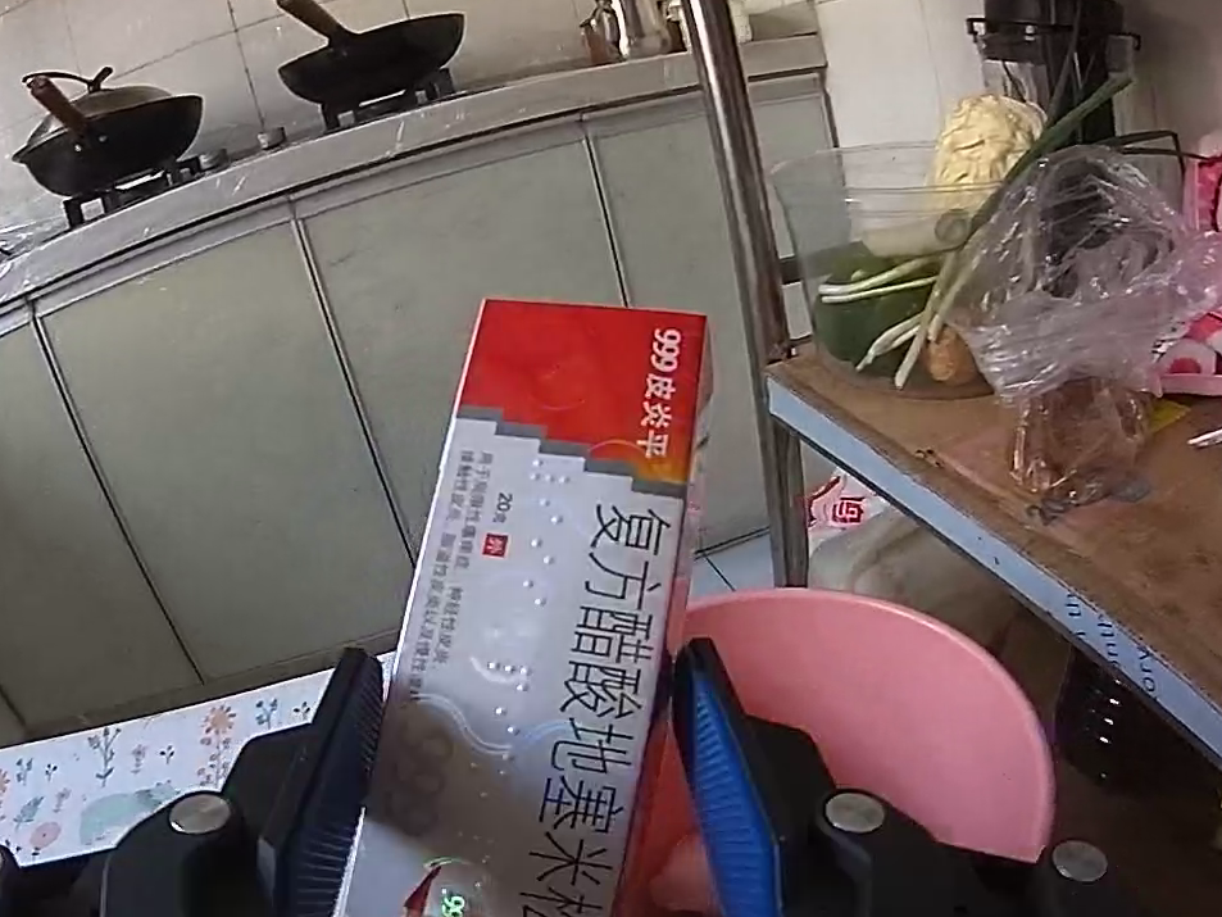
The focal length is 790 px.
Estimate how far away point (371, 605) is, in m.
1.186
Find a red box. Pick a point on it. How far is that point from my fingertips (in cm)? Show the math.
Where the fingertips would meet: pixel (532, 679), depth ≈ 12.9 cm
Red box: pixel (536, 676), depth ≈ 11.5 cm
Ahead = object depth - fingertip depth = 11.5 - 12.9 = -1.4 cm
Right of the fingertips ≈ 0.1 cm
Down from the fingertips ≈ -0.4 cm
Distance = √(ahead² + right² + down²) = √((-1.4)² + 0.1² + (-0.4)²) = 1.5 cm
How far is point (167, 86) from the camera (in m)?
1.321
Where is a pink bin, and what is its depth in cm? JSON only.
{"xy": [884, 718], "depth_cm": 33.9}
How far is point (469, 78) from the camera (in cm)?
143.6
